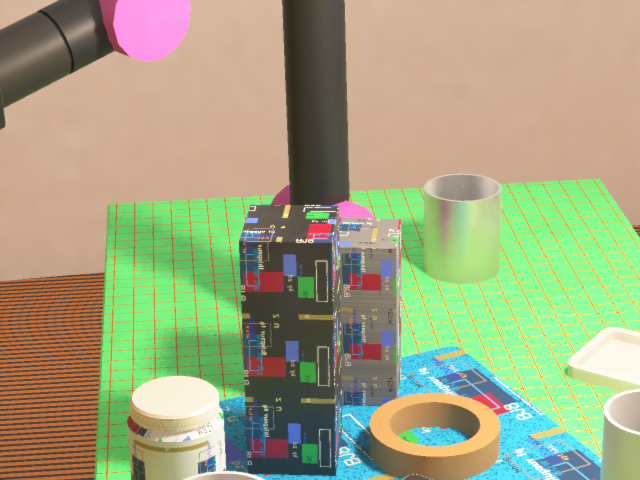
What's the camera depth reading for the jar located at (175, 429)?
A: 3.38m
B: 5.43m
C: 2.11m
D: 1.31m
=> D: 1.31m
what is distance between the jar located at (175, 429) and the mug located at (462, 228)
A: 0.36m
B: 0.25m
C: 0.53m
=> C: 0.53m
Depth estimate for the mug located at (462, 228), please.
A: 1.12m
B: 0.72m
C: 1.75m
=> C: 1.75m
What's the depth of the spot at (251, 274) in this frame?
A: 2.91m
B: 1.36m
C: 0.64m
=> B: 1.36m
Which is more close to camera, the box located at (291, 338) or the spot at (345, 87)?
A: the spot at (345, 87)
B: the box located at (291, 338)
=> B: the box located at (291, 338)
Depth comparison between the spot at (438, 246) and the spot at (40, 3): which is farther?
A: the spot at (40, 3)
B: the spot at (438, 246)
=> A: the spot at (40, 3)
